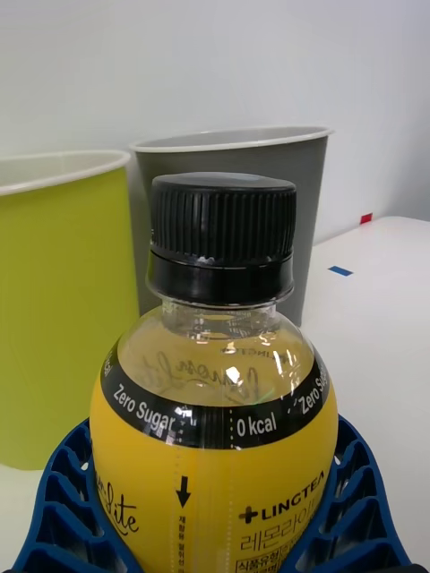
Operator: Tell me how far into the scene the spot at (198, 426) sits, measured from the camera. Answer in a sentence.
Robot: The spot at (198, 426) sits about 8.0 centimetres away.
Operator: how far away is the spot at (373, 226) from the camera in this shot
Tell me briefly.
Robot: 75.5 centimetres.
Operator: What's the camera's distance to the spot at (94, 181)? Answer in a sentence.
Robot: The camera is 21.2 centimetres from the spot at (94, 181).
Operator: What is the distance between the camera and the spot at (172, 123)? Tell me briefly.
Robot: 43.2 centimetres or so.
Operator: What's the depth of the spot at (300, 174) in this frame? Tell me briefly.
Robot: Roughly 31.3 centimetres from the viewpoint.
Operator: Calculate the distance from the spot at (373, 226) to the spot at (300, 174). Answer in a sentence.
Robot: It comes to 51.7 centimetres.
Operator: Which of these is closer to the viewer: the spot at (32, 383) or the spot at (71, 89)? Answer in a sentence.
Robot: The spot at (32, 383) sits closer.
